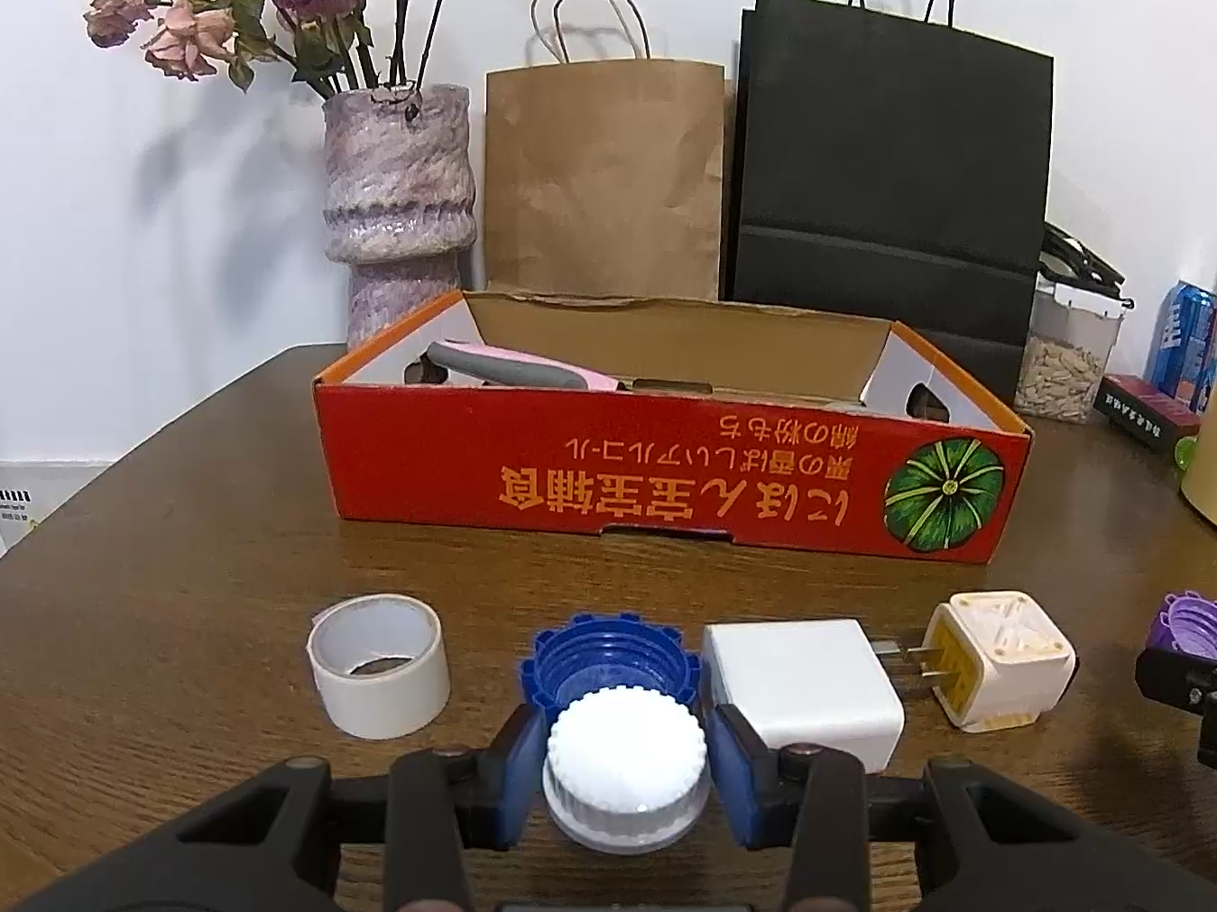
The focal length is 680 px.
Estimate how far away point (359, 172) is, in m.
0.431
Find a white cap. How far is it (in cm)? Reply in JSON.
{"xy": [625, 769], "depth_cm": 13.7}
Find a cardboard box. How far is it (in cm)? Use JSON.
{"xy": [770, 427], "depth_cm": 26.6}
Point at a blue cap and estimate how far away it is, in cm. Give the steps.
Pixel: (590, 655)
Edge pixels: (519, 674), (687, 653)
Apparent span = √((687 - 519)² + (674 - 653)²) = 169 px
Physical span ≈ 5.2 cm
Distance = focal length · physical span / apparent span = 680 · 5.2 / 169 = 20.9 cm
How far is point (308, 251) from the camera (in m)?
0.583
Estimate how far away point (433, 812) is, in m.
0.081
